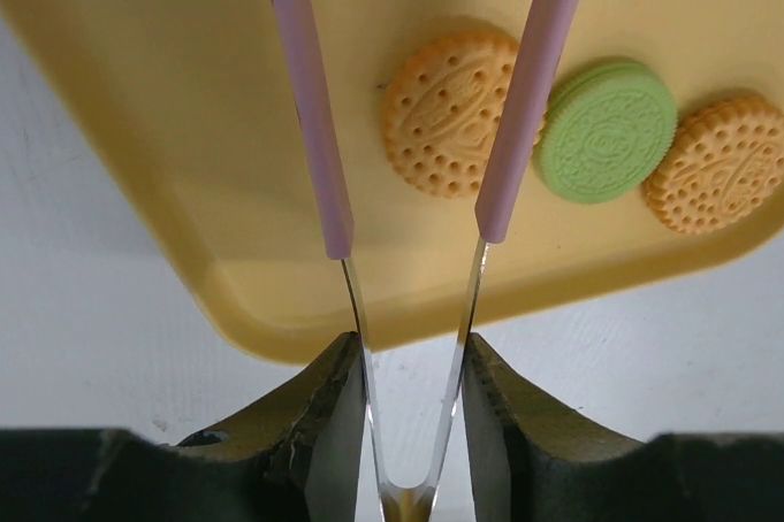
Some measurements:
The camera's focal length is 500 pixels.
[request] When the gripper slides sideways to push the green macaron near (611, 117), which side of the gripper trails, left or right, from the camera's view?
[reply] left
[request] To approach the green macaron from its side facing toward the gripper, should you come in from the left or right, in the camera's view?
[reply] left
